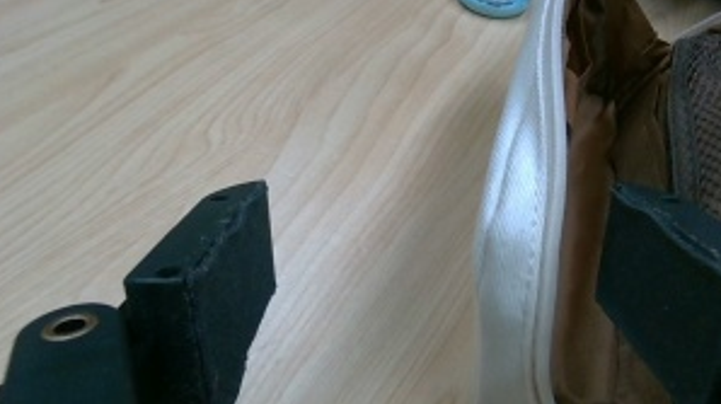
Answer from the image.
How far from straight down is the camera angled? about 42°
